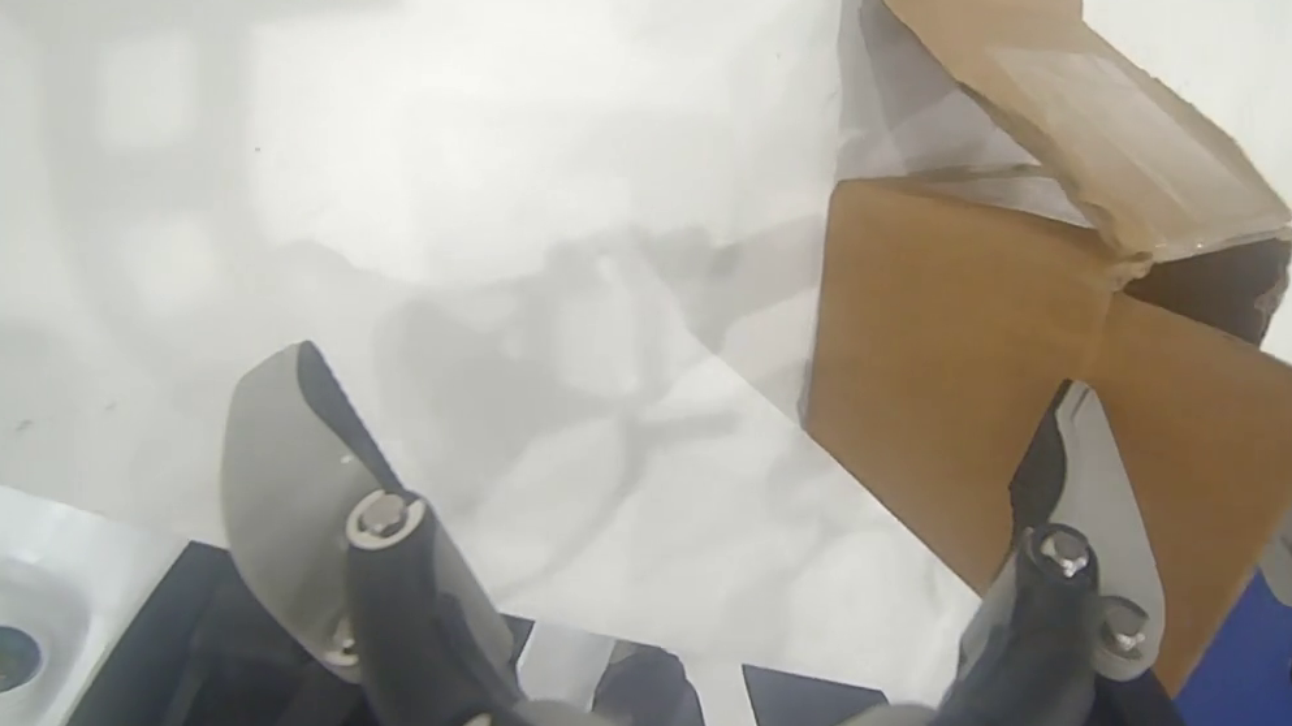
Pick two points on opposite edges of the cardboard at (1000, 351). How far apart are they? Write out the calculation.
Actual size: about 12.9 cm
Opposite edges: (902, 519), (1159, 83)
Size in the image = sqrt((1159 - 902)^2 + (519 - 83)^2) = 506 px
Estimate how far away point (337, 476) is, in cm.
8.8
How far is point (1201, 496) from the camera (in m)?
0.111
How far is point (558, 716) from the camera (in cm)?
6.5
